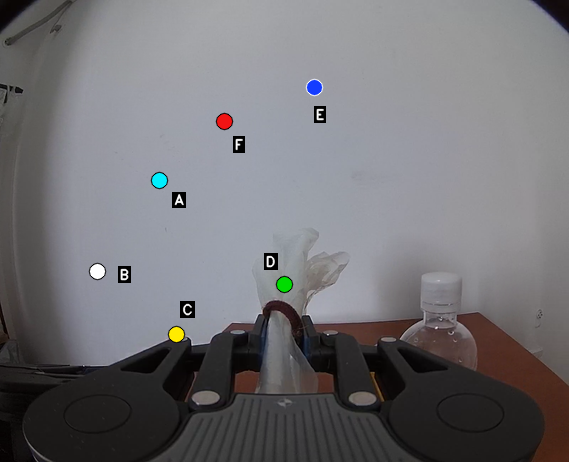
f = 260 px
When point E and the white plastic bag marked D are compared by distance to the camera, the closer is the white plastic bag marked D.
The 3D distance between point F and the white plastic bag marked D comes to 453 mm.
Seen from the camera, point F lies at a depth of 468 mm.
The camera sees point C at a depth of 538 mm.
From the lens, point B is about 569 mm away.
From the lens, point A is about 507 mm away.
